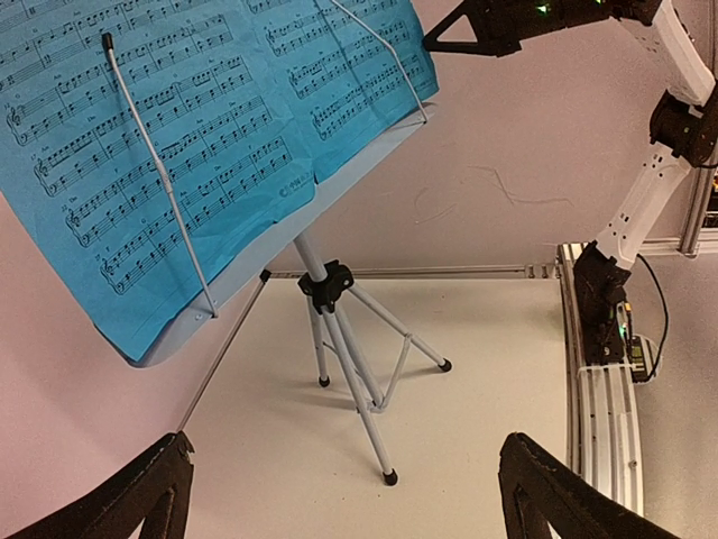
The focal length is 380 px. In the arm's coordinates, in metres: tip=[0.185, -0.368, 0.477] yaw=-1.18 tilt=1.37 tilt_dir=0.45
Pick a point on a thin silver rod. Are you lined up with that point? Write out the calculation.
Thin silver rod: pixel (110, 51)
Spot straight below the gripper: below the image
Offset right in the image ~ -0.113 m
Offset up in the image ~ 0.176 m
Image right, in the arm's axes = (cos(yaw), sin(yaw)) = (cos(-1.18), sin(-1.18)) = (0.381, -0.925)
Image up, in the arm's axes = (-sin(yaw), cos(yaw)) = (0.925, 0.381)
Move = offset right * image right + offset up * image up = -0.113 * (0.381, -0.925) + 0.176 * (0.925, 0.381) = (0.120, 0.172) m
Target = tip + move = (0.185, -0.368) + (0.120, 0.172) = (0.305, -0.196) m
Distance to move = sqrt(0.120**2 + 0.172**2) = 0.210 m
Lined up (within 0.02 m)? 0.210 >= 0.02, so no
